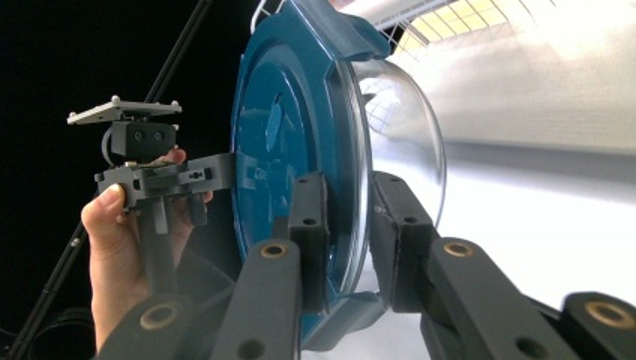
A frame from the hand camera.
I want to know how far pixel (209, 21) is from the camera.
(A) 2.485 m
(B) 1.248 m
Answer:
B
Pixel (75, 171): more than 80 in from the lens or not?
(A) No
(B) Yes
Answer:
A
